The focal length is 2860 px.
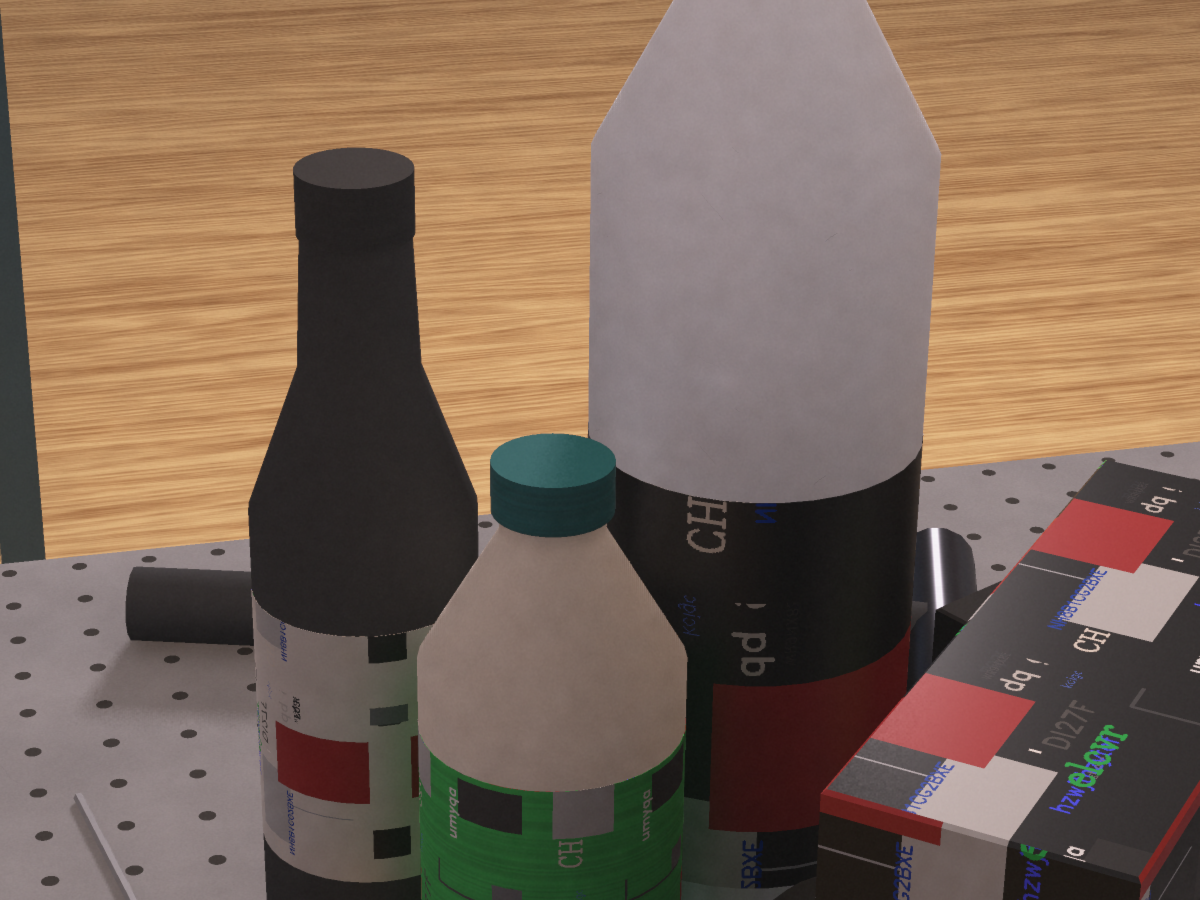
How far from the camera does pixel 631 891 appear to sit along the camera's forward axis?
703 mm

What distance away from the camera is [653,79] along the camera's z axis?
69.7 centimetres

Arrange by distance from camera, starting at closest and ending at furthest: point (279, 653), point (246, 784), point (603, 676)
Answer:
point (603, 676) < point (279, 653) < point (246, 784)

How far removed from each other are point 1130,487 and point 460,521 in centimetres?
19.2

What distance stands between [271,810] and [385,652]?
67 millimetres

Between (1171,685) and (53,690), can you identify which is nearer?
(1171,685)

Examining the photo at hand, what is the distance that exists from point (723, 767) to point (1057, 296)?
2.613 meters

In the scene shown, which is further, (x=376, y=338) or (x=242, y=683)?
(x=242, y=683)

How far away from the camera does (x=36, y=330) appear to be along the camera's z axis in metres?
3.180

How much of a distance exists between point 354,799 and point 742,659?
0.360 feet

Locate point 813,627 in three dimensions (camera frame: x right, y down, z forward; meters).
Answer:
(0.055, 0.045, 0.731)

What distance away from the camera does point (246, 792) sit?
877 mm

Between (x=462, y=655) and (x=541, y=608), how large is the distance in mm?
24

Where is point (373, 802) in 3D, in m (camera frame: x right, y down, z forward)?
(-0.060, 0.093, 0.753)

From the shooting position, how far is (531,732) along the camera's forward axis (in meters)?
0.676

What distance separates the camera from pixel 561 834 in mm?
688

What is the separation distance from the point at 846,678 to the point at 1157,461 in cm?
38.6

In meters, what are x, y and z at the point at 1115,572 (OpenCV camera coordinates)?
(0.105, 0.025, 0.581)

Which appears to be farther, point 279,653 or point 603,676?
point 279,653

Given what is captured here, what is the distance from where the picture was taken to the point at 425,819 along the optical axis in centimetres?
71.1

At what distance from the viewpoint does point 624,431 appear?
0.724 meters

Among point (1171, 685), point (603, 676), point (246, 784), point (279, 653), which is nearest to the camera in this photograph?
point (1171, 685)

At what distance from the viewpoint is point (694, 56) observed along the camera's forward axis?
688mm
